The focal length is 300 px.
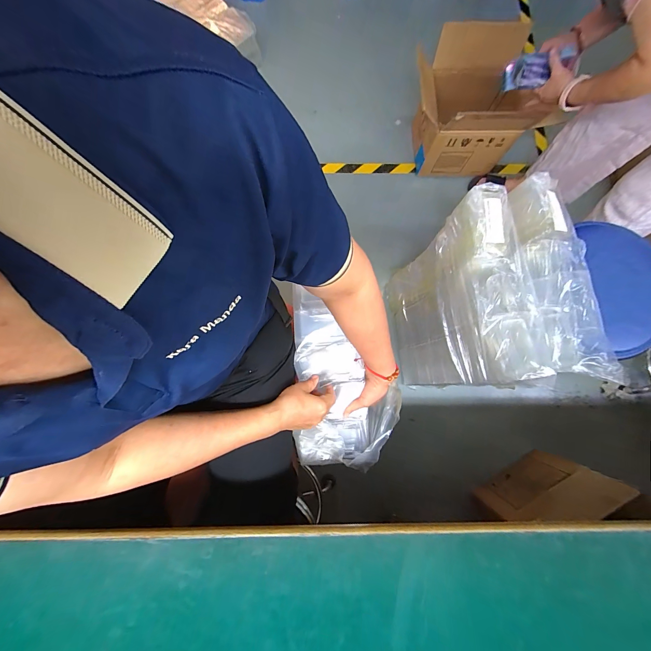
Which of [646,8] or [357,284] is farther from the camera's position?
[646,8]

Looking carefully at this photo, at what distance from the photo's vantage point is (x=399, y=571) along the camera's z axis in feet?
1.12

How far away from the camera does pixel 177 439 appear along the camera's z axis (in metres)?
0.37

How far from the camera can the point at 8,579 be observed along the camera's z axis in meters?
0.33

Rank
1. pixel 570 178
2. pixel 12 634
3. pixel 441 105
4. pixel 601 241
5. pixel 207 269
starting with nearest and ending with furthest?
1. pixel 207 269
2. pixel 12 634
3. pixel 601 241
4. pixel 570 178
5. pixel 441 105

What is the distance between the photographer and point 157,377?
9.62 inches

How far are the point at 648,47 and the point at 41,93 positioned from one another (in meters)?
0.84

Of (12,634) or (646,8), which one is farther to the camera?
(646,8)

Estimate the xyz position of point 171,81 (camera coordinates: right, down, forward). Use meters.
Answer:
(-0.065, -0.103, 0.125)

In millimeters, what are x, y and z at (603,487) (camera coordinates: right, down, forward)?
(750, 438, 800)

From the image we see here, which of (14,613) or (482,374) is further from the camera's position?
(482,374)

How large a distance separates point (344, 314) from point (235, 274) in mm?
229

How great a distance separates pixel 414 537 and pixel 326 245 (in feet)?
1.13

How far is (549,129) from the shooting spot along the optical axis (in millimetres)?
1210

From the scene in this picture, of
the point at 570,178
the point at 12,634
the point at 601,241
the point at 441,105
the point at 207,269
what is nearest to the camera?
the point at 207,269

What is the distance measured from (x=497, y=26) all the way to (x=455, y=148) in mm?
334

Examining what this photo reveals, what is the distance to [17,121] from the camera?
0.11 metres

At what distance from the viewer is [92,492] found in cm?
32.6

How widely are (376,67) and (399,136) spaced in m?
0.38

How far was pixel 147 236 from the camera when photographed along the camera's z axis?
0.466ft

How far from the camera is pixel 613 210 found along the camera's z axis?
0.78 metres

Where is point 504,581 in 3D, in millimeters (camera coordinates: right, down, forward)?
(204, 292, 338)

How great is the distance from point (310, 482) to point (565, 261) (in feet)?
2.89
